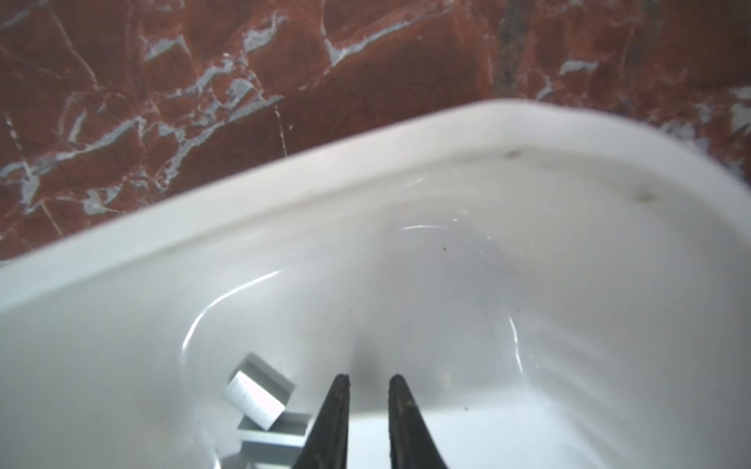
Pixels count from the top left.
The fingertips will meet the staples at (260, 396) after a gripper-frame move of 3.9 centimeters left, 0.8 centimeters down and 0.3 centimeters forward.
